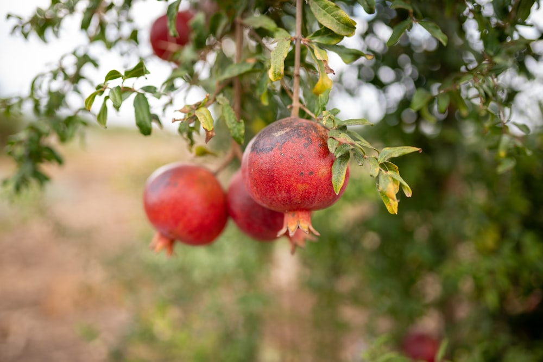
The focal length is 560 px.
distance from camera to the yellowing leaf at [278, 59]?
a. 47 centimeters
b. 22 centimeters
a
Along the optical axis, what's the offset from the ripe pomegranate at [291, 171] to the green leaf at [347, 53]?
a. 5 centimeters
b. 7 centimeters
b
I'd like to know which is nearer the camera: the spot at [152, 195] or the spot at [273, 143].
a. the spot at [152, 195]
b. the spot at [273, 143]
b
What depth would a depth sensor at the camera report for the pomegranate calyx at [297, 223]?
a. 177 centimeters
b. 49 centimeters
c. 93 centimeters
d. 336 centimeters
b
